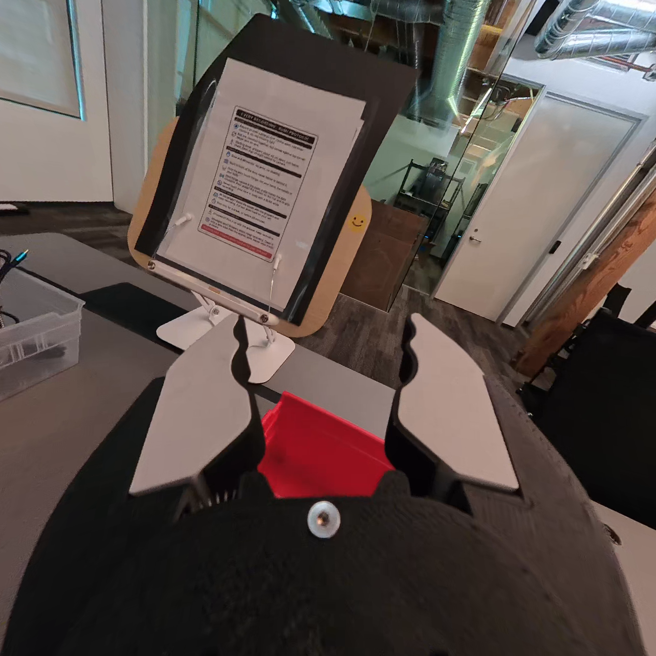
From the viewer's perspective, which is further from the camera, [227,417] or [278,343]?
[278,343]

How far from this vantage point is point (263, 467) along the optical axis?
35.1cm

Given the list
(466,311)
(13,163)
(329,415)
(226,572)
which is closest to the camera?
(226,572)

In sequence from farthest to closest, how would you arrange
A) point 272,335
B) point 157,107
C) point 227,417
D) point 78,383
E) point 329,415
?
1. point 157,107
2. point 272,335
3. point 78,383
4. point 329,415
5. point 227,417

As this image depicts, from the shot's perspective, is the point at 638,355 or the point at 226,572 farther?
the point at 638,355

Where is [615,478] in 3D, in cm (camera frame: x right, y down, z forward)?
(67.7, 35.4, 64.7)

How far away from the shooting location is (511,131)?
3.210m

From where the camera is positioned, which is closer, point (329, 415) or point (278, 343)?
point (329, 415)

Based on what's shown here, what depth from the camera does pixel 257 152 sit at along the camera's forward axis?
381 mm

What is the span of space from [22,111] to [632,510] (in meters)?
3.979

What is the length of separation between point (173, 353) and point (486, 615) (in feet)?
1.687

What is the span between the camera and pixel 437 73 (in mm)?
4289

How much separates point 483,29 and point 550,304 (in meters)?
3.550

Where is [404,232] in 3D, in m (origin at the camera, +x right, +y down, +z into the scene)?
(0.700, -0.869, 2.513)

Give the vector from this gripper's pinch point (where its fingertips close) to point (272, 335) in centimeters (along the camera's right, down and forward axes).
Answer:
(-10.6, 2.1, 38.6)

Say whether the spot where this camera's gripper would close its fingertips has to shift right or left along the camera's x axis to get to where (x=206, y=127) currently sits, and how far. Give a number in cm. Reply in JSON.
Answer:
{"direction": "left", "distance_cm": 17.0}

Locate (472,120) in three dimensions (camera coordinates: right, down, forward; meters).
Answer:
(2.261, -3.254, 4.321)

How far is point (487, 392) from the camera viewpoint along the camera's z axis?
0.268 ft

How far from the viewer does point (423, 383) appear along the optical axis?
3.34 inches

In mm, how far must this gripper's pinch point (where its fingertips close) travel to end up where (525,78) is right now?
4120

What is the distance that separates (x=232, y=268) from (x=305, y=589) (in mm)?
407

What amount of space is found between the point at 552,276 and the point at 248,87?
13.691 feet

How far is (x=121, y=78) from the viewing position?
246.2cm

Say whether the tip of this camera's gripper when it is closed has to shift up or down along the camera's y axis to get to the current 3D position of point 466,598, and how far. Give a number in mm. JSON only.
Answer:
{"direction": "down", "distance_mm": 48}

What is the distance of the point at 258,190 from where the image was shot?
38.9 cm

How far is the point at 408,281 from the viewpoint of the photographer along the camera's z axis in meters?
4.314

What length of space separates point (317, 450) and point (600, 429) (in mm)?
710
